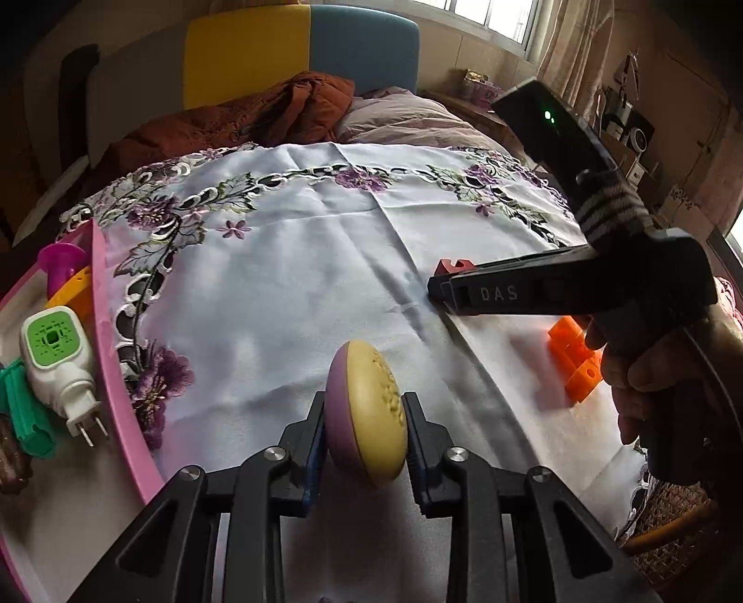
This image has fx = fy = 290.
Input: Please tell me the depth of the white embroidered cloth seen at (288, 287) as seen from the camera. Report lengths in cm.
Output: 18.2 centimeters
Input: What does the yellow oval case seen at (367, 410) measure across in cm?
Output: 2.8 centimeters
Input: Give me the depth of the yellow oval case seen at (367, 410). Report lengths in cm.
Output: 8.9 centimeters
Input: Estimate the true distance between the white embroidered cloth seen at (288, 287) and the yellow oval case seen at (367, 410). Report lengths in cm.
Output: 11.9 centimeters
